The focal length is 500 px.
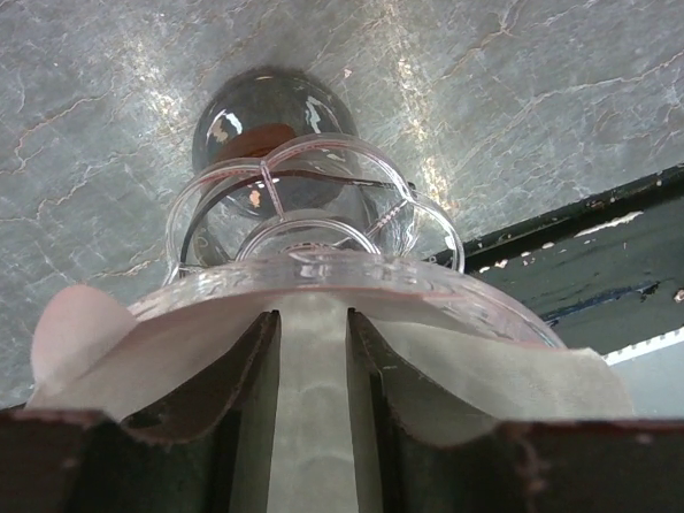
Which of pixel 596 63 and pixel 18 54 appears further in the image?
pixel 596 63

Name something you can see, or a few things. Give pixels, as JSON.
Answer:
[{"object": "clear glass dripper", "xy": [306, 208]}, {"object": "pale paper coffee filter", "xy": [93, 335]}]

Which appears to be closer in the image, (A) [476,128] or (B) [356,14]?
(B) [356,14]

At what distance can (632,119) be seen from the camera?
0.297 meters

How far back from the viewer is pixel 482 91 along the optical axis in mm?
276

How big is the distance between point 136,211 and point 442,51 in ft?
0.618

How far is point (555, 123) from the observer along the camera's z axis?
0.291m

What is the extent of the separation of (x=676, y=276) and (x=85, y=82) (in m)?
0.392

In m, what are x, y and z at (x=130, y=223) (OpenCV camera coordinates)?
(-0.122, -0.019, 0.281)

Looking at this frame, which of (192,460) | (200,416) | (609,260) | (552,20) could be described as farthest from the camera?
(609,260)

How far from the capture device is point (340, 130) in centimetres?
26.6

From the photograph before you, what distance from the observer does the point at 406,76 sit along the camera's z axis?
265 mm

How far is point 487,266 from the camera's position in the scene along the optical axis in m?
0.330

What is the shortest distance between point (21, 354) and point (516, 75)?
13.67 inches

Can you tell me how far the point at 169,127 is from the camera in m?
0.258

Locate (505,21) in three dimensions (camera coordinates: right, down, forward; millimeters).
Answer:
(84, -121, 260)

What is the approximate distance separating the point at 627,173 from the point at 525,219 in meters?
0.067

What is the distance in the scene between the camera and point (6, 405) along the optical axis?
329mm
